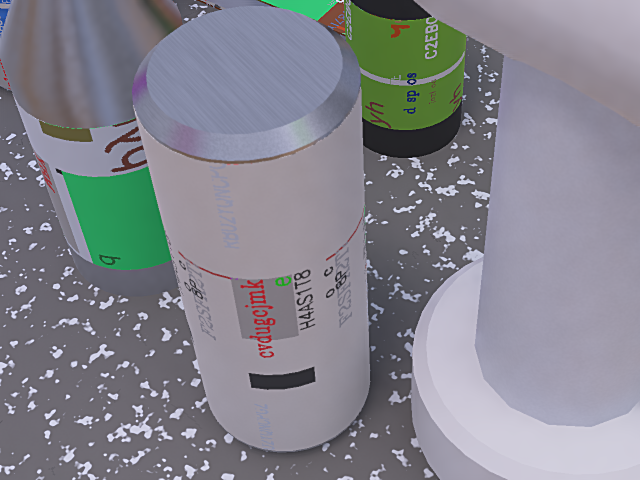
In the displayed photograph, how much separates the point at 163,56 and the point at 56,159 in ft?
0.303

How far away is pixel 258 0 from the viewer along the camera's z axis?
45.2 cm

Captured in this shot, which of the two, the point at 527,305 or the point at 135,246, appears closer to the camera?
the point at 527,305

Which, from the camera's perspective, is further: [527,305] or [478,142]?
[478,142]

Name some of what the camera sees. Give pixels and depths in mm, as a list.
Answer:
- can (264, 216): 239 mm

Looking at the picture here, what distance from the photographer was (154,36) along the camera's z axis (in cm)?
30.2

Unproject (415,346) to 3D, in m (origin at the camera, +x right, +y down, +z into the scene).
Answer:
(0.028, 0.032, 0.310)

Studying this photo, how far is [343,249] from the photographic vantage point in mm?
263

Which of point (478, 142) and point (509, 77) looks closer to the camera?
point (509, 77)

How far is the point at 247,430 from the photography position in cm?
31.5

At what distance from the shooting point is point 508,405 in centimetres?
29.1

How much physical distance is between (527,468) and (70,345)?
16.2 centimetres

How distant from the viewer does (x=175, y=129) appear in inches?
8.99

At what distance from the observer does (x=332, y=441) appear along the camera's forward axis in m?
0.327

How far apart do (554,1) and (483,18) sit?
2.0 cm

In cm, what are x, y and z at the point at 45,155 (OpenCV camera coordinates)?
(-8.5, -2.6, 32.5)

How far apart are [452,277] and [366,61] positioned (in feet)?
0.312

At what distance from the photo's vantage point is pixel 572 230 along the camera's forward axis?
22.9 cm
